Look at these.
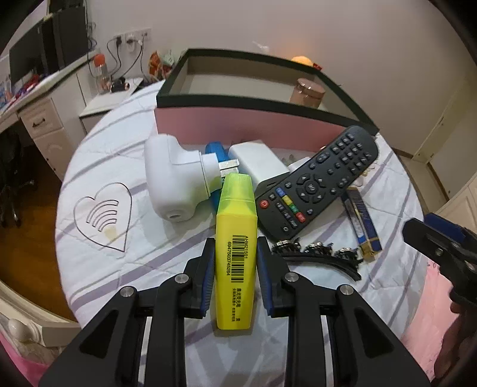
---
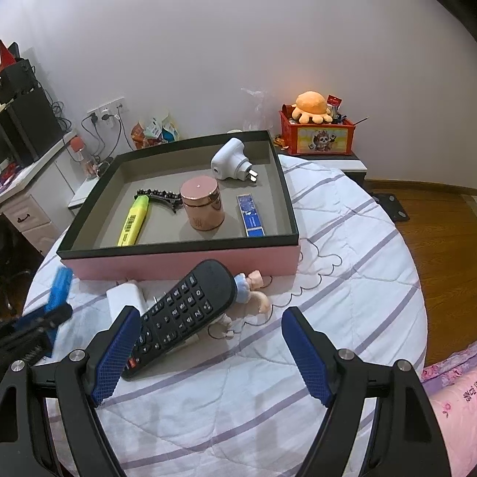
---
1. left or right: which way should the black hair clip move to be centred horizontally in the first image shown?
Left
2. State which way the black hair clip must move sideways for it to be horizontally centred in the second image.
Right
